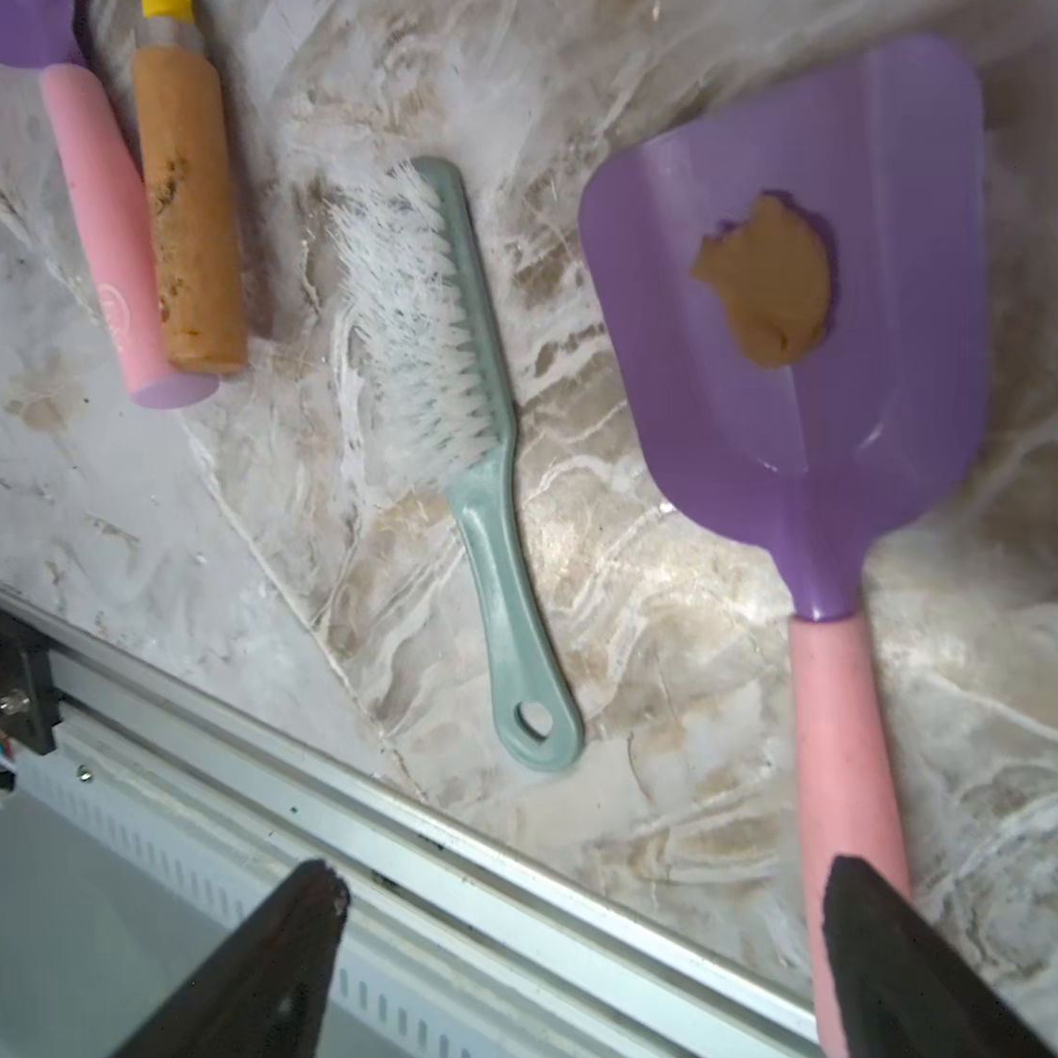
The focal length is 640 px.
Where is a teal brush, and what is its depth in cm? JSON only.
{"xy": [417, 297], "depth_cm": 16.4}
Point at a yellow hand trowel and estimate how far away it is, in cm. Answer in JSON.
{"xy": [176, 75], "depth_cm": 17.5}
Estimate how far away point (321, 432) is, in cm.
21.2
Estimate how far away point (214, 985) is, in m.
0.070
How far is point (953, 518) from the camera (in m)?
0.139
